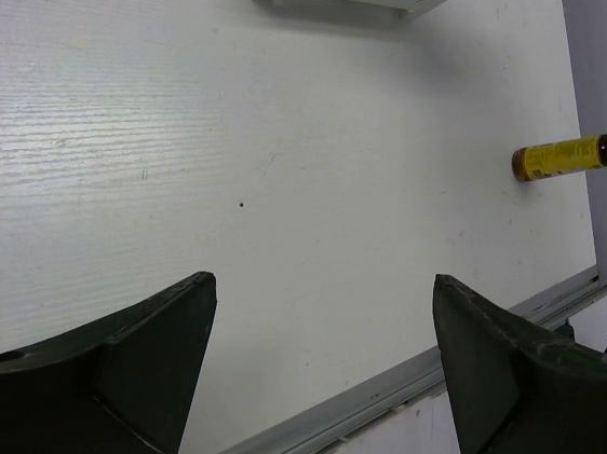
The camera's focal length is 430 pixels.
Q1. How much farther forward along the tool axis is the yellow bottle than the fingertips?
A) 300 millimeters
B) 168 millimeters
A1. A

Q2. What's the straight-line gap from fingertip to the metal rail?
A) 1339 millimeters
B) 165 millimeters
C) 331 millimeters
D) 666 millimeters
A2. C

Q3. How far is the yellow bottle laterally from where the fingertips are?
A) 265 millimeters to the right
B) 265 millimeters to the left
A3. A

